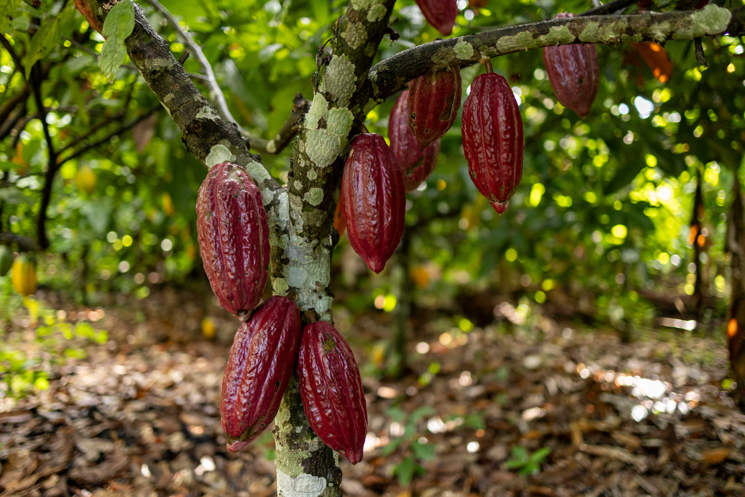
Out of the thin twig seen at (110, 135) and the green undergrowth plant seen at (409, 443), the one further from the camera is the green undergrowth plant.
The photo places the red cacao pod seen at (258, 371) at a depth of 0.622m.
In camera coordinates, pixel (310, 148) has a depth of 0.666m.
